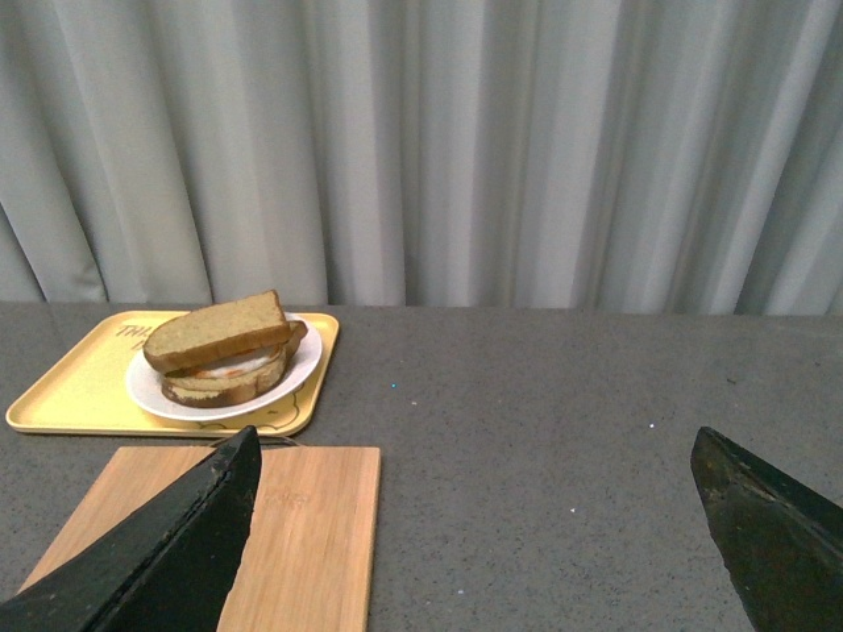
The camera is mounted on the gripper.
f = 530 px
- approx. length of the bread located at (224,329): 136 millimeters
